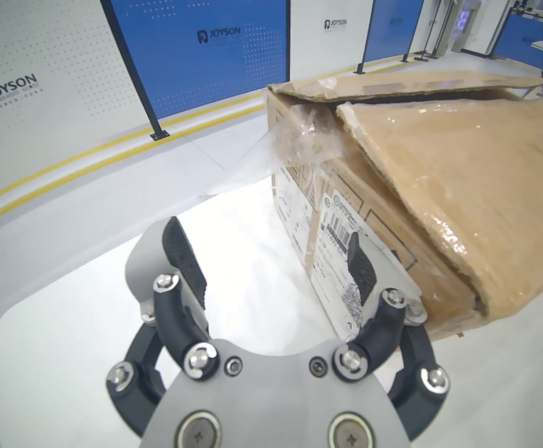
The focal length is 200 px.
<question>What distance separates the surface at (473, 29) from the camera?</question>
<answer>About 3747 mm</answer>
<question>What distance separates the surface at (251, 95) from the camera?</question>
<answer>About 2145 mm</answer>
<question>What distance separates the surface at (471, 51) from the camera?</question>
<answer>About 4006 mm</answer>
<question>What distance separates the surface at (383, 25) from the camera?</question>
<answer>About 2577 mm</answer>
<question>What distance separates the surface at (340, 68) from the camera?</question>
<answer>About 2625 mm</answer>
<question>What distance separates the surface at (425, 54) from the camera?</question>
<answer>About 3576 mm</answer>
